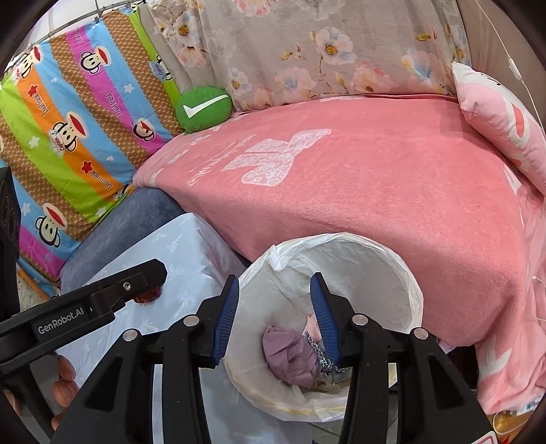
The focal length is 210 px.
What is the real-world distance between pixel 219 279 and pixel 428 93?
2.908 ft

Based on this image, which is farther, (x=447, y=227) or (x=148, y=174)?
(x=148, y=174)

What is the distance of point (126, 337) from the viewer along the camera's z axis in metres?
0.06

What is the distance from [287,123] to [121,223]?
762 mm

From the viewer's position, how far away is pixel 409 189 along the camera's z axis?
0.27 meters

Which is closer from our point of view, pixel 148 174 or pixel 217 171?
pixel 217 171

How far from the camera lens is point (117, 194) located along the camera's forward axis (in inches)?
36.16

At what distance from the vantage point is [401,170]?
31.0cm

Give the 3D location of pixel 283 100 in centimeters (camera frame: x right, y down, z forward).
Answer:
(4.3, -65.1, 92.3)

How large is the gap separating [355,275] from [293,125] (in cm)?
51.4

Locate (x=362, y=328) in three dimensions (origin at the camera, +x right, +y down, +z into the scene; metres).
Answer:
(0.034, 0.039, 0.071)

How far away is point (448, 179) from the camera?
25.5 cm

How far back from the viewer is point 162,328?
11.26 inches

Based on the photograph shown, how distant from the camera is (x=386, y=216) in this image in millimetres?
259

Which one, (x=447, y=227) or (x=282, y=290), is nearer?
(x=447, y=227)

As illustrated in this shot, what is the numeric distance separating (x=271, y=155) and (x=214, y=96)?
88.4cm

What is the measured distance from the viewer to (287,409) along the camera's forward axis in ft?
0.50

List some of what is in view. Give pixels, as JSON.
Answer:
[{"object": "striped monkey-print fabric", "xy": [68, 137]}]
